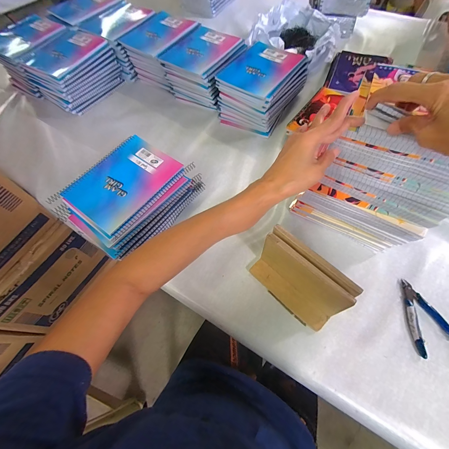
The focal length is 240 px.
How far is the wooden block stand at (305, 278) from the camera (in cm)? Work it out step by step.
Endpoints: (266, 235), (354, 304)
Real size ≈ 18.9 cm
Apparent size = √((354 − 266)² + (304 − 235)²) = 112 px
Depth = focal length × real size / apparent size = 240 × 18.9 / 112 = 40.5 cm
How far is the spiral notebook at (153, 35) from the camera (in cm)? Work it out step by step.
Endpoints: (128, 54), (182, 19)
Real size ≈ 19.4 cm
Apparent size = √((182 − 128)² + (54 − 19)²) = 64 px
Depth = focal length × real size / apparent size = 240 × 19.4 / 64 = 72.8 cm
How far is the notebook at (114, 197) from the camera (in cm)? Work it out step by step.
Endpoints: (155, 149), (84, 220)
Real size ≈ 20.1 cm
Apparent size = √((155 − 84)² + (220 − 149)²) = 100 px
Depth = focal length × real size / apparent size = 240 × 20.1 / 100 = 48.2 cm
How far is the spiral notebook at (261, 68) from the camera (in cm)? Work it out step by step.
Endpoints: (216, 84), (306, 59)
Real size ≈ 23.8 cm
Apparent size = √((306 − 216)² + (84 − 59)²) = 93 px
Depth = focal length × real size / apparent size = 240 × 23.8 / 93 = 61.4 cm
